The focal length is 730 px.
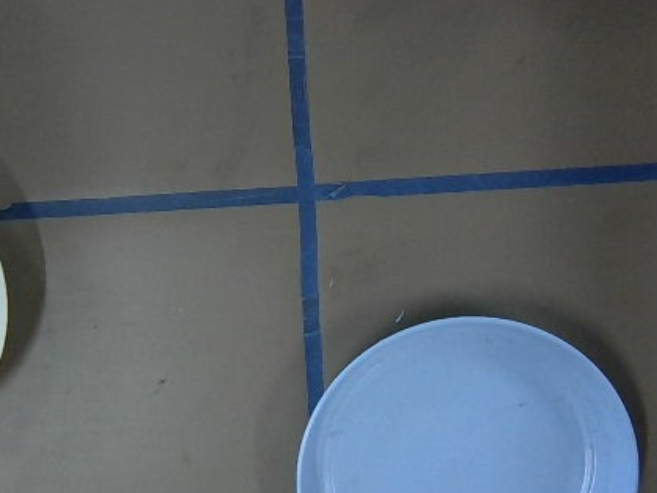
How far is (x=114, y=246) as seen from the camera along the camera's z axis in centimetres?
42.7

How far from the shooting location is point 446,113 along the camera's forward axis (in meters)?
0.42

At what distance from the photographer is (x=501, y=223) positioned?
0.43 meters

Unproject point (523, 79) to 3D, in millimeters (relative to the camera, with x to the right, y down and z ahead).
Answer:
(109, -94, 423)

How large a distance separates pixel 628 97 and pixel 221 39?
0.759 ft

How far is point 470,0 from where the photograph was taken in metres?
0.42

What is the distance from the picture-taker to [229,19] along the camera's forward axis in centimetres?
41.5

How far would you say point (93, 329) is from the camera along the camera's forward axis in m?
0.43

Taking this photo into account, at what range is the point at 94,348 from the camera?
0.43 meters

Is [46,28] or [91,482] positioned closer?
[46,28]

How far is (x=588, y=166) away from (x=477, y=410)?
15.7 cm

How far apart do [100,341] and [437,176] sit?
224 millimetres

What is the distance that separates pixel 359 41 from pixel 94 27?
150 mm

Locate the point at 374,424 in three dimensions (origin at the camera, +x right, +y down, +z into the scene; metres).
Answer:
(0.028, 0.109, 0.441)

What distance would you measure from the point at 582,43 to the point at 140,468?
36.2 cm

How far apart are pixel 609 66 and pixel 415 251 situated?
0.484ft

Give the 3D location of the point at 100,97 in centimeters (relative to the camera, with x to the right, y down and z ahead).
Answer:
(-13.1, -8.6, 41.8)

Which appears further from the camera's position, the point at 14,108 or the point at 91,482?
the point at 91,482

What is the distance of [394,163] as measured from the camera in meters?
0.43

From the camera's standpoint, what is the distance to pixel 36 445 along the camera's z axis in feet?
1.44
